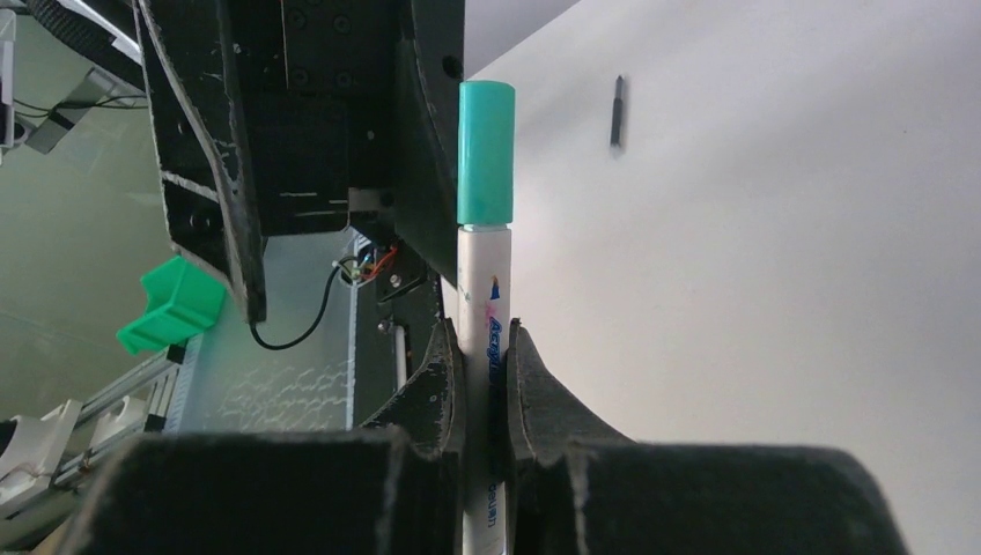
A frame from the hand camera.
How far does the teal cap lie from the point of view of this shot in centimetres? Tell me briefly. Maybe 10.6 centimeters.
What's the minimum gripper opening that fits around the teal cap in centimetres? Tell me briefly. 1.2 centimeters, roughly.
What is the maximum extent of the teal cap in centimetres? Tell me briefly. About 2.9 centimeters, I think.
